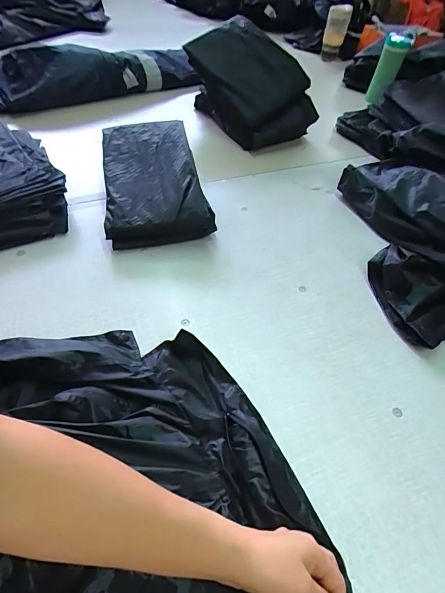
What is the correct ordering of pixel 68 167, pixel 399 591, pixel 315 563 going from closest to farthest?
1. pixel 315 563
2. pixel 399 591
3. pixel 68 167

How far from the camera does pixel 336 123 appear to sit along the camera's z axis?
41.31 inches

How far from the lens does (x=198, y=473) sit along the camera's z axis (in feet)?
1.395

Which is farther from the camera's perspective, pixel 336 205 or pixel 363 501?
pixel 336 205

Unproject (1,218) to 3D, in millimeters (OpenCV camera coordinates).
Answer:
(-387, -137, 633)

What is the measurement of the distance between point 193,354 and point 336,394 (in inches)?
8.31

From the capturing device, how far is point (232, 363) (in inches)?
21.03

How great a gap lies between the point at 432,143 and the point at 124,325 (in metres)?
0.756

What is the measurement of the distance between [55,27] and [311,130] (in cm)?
108.7

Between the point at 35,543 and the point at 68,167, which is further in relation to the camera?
the point at 68,167

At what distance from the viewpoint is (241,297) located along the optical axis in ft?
2.032

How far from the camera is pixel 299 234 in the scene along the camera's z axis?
0.752 meters

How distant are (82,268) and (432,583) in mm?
629

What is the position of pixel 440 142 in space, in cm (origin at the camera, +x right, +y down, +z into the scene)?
(46.9, -33.2, 77.7)

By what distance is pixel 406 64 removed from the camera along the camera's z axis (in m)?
1.164

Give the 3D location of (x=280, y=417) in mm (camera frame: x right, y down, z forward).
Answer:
(78, 163, 487)

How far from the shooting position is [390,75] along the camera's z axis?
3.821 feet

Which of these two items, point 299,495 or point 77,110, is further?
point 77,110

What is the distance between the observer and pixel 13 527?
0.239 metres

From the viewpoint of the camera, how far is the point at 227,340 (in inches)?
21.93

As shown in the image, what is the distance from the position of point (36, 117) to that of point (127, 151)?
357 millimetres

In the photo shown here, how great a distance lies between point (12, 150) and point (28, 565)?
2.559 feet

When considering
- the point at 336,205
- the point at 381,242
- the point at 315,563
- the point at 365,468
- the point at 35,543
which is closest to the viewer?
the point at 35,543
